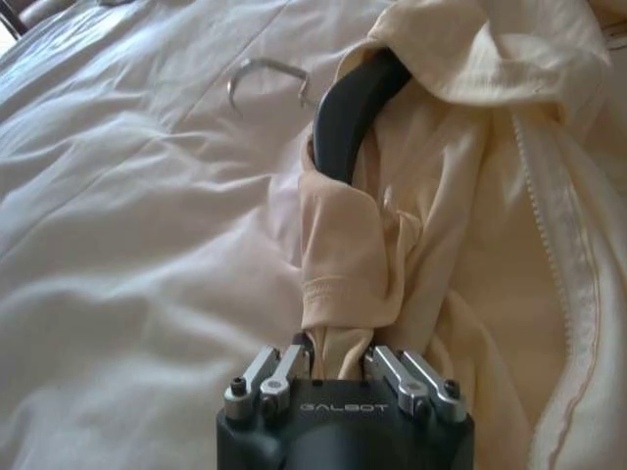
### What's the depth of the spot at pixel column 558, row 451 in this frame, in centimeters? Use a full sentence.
Seen from the camera, the spot at pixel column 558, row 451 lies at a depth of 13.9 cm.

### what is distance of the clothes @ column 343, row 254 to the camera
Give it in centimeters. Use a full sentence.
The camera is separated from the clothes @ column 343, row 254 by 19.1 cm.

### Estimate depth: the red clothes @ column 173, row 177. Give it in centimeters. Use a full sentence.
I can't tell, because I don't see any red clothes.

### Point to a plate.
The camera can't see the plate from here.

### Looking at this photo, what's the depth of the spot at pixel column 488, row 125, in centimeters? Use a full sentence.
Looking through the camera, the spot at pixel column 488, row 125 is about 23.5 cm away.

